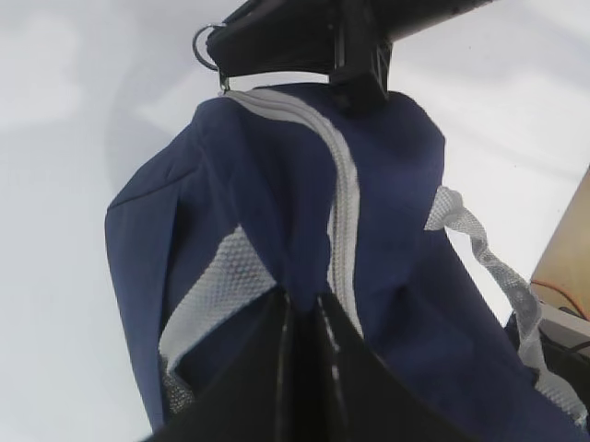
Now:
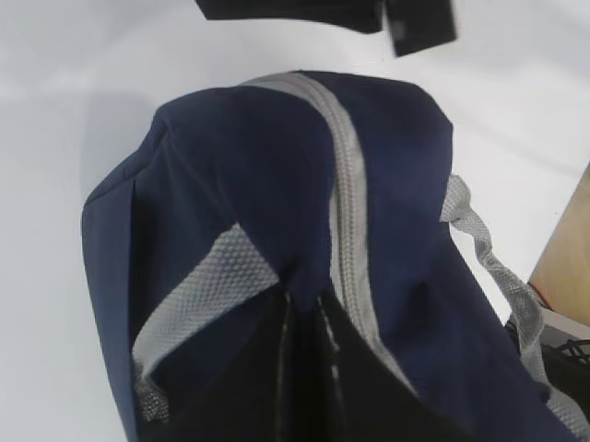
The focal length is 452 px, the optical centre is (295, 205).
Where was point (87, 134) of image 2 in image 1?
[128, 153]
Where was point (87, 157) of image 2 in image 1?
[128, 173]
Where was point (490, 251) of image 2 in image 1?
[487, 248]
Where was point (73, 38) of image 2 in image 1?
[117, 73]
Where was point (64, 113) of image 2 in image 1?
[109, 136]
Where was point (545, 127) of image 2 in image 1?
[540, 135]
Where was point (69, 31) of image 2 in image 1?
[114, 68]
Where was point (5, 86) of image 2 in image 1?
[62, 115]
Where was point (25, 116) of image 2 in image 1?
[78, 139]
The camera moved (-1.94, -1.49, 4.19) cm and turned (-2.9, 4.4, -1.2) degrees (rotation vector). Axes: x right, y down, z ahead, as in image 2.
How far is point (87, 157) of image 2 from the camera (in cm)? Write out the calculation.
In image 1: (128, 173)
Lens distortion: small
With the camera's turn undone = (128, 173) rotated by (2.9, -4.4, 1.2) degrees = (87, 144)
Parallax in y = 144 - 157 = -13 px
Pixels from centre = 144 - 205 = -61 px
Depth = (focal length × move down - pixels from centre × move ahead) / parallax = (452 × (-1.49) - (-61) × 4.19) / (-13) = (-673.48 - (-255.59)) / (-13) = -417.89 / (-13) = 32.1 cm
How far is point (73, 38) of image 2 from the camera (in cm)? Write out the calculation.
In image 1: (117, 73)
Lens distortion: small
With the camera's turn undone = (117, 73) rotated by (2.9, -4.4, 1.2) degrees = (75, 38)
Parallax in x = 75 - 73 = 2 px, too small to triangulate
Depth by eye ≈ 32.7 cm
